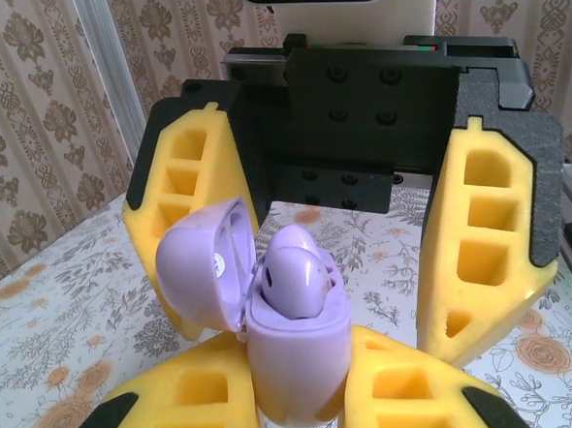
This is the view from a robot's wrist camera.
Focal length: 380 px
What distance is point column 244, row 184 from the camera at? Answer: 13.5 cm.
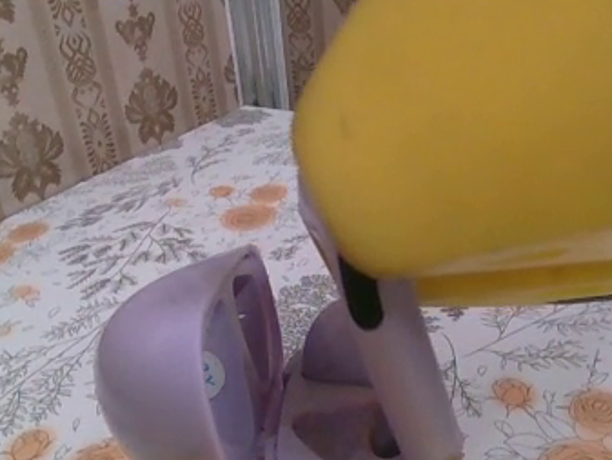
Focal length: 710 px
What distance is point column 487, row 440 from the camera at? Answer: 29.4 cm.
